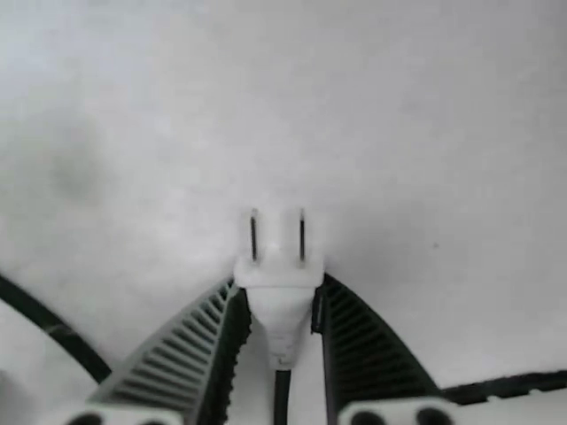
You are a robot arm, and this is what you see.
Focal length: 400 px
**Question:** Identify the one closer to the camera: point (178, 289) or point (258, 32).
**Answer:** It's point (258, 32).

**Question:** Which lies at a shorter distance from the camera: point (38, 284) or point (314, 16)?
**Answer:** Looks like point (314, 16).

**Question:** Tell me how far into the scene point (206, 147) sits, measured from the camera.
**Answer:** Somewhere near 0.105 m.

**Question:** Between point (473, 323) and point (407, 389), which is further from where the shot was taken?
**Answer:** Point (473, 323) is deeper.

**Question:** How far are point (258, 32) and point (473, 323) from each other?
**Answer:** 0.114 m or so.

